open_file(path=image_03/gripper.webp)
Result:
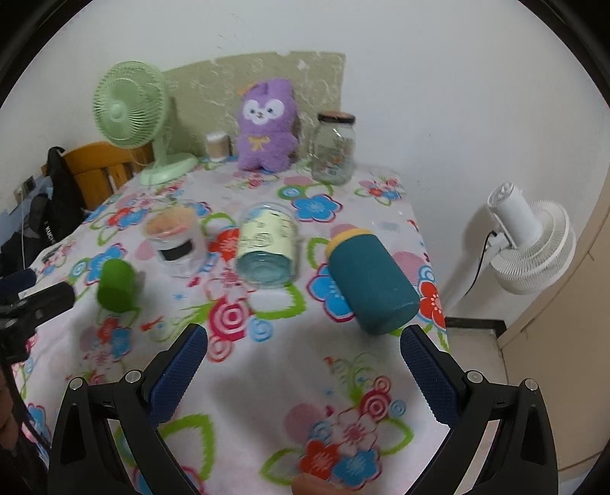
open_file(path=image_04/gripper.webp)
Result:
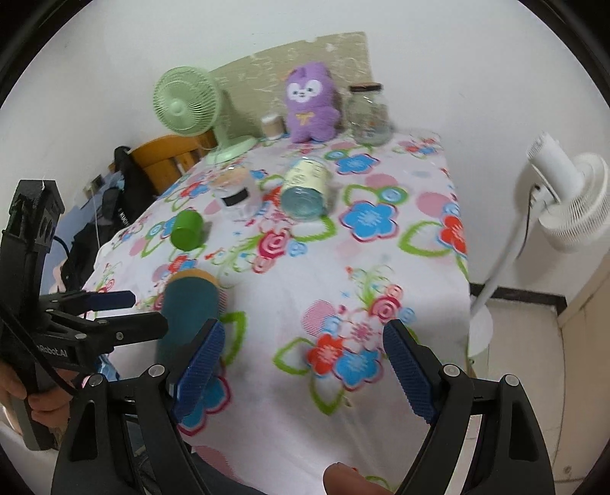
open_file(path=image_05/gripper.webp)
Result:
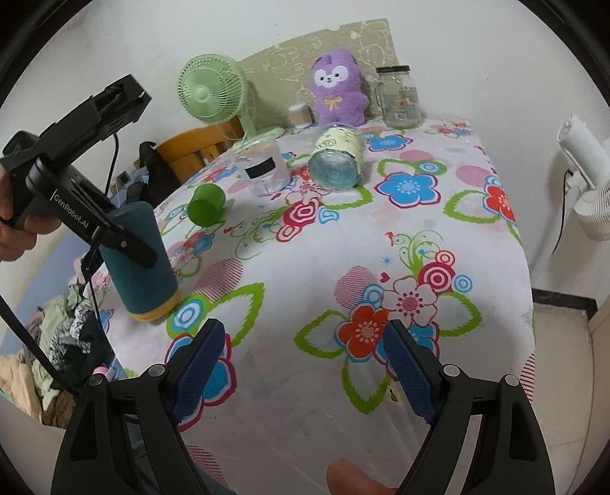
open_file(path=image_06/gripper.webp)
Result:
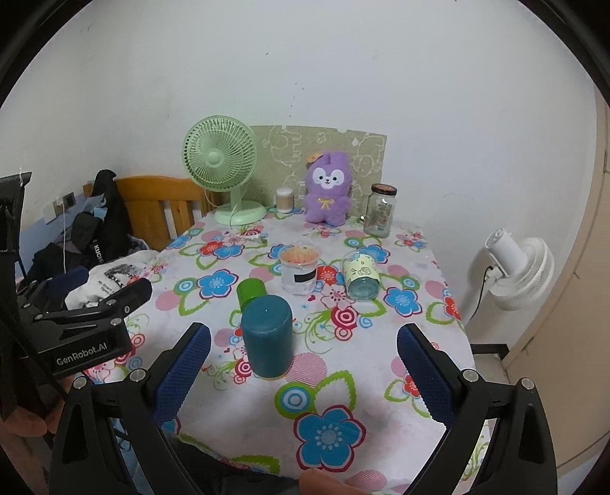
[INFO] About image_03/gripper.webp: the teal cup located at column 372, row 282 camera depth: 21.3 cm
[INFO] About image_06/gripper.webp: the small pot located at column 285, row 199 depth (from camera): 74.8 cm
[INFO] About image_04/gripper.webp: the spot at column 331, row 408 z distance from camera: 16.0 cm
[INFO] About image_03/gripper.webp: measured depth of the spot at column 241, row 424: 15.8 cm
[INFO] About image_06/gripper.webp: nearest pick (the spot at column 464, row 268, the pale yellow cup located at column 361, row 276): the pale yellow cup located at column 361, row 276
